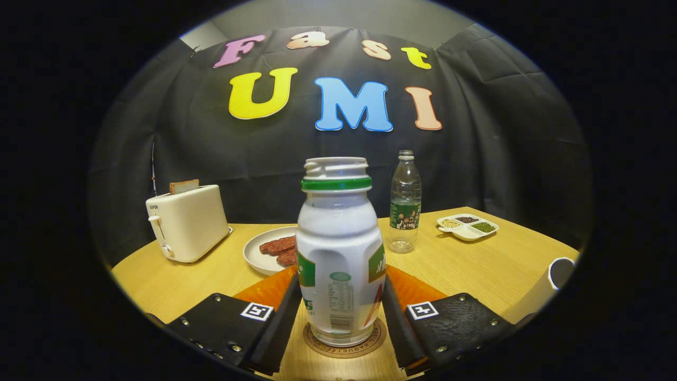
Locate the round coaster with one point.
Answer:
(346, 351)

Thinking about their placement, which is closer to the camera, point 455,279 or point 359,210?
point 359,210

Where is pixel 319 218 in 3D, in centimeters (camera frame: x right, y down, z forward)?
(-1.3, 1.3, 8.7)

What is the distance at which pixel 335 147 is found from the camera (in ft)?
1.99

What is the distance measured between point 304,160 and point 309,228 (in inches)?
21.35

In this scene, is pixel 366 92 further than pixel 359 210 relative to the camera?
Yes

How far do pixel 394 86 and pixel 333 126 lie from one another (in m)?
0.38

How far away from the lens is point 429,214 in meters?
0.50

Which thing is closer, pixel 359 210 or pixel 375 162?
pixel 359 210

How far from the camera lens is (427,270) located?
9.75 inches

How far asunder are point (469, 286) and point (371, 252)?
0.804ft

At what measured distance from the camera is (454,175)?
27.31 inches

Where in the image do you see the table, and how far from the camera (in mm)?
(476, 264), 231 mm

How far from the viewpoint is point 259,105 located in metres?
0.52

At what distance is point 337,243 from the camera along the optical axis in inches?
3.25

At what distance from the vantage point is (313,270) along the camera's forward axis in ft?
0.28

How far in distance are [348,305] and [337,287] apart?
18mm

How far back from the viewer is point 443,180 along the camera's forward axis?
70.0 centimetres

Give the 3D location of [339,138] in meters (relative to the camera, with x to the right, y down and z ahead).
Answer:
(-0.019, -0.248, 0.605)
